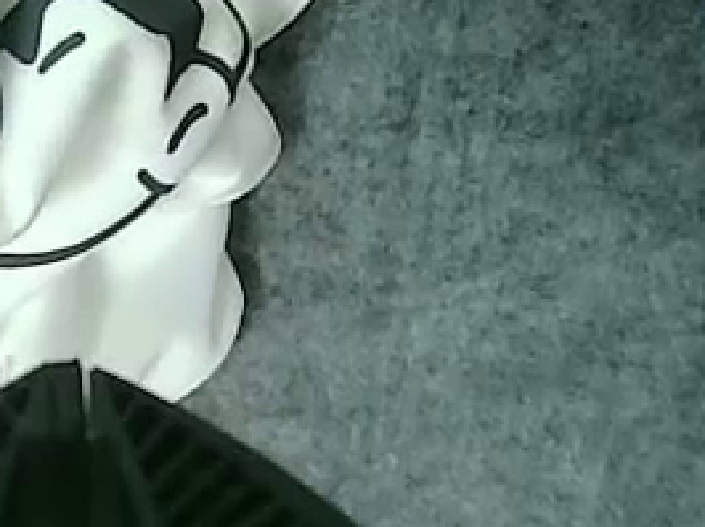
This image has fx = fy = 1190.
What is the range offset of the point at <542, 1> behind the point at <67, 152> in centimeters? Roughly 6.3 cm
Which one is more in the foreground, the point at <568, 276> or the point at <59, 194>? The point at <59, 194>
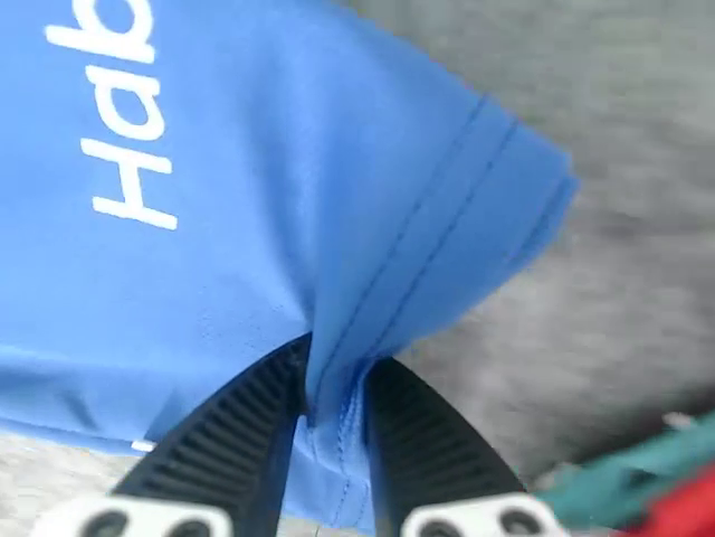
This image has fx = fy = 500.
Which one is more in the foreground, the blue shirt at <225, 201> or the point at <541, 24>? The point at <541, 24>
